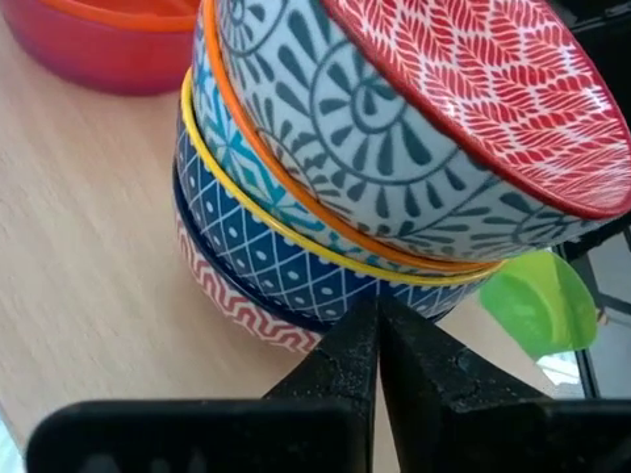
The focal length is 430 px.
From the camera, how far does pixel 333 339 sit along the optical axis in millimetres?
78

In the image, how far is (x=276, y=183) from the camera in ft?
0.319

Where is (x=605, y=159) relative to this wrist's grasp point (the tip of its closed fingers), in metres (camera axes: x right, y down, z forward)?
(0.064, -0.041, 0.004)

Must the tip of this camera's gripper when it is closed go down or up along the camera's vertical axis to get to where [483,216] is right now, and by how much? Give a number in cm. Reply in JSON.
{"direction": "up", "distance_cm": 2.4}

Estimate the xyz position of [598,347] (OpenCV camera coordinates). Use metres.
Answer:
(1.196, 0.469, 1.719)

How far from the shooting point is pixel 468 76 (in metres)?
0.143

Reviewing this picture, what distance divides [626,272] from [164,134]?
2.554 meters

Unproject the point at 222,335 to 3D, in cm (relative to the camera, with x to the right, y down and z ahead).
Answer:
(-3.7, 3.9, 17.1)

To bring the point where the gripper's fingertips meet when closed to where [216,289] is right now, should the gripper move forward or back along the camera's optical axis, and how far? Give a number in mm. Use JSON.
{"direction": "forward", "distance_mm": 23}

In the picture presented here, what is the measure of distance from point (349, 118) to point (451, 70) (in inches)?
3.32

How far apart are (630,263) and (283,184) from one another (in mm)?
2693

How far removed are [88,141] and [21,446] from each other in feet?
0.426

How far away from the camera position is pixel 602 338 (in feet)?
5.768

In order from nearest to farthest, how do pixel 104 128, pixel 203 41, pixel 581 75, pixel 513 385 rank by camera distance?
pixel 513 385
pixel 203 41
pixel 581 75
pixel 104 128

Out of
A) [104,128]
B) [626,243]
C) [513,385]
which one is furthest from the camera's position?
[626,243]

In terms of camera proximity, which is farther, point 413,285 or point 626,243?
point 626,243

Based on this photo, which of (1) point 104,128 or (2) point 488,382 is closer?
(2) point 488,382

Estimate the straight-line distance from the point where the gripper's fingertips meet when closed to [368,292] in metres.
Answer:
0.006

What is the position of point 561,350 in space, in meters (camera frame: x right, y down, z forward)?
(0.239, 0.110, 0.398)

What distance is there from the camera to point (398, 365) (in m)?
0.080

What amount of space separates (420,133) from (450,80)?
8.2 centimetres

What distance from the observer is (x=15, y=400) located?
0.452 feet

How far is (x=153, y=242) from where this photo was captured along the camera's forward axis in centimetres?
18.4

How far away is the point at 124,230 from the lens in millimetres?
183

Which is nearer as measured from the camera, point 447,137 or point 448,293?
point 447,137

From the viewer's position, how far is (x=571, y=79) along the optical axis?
13.4 centimetres

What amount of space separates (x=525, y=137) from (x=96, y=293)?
0.162 metres
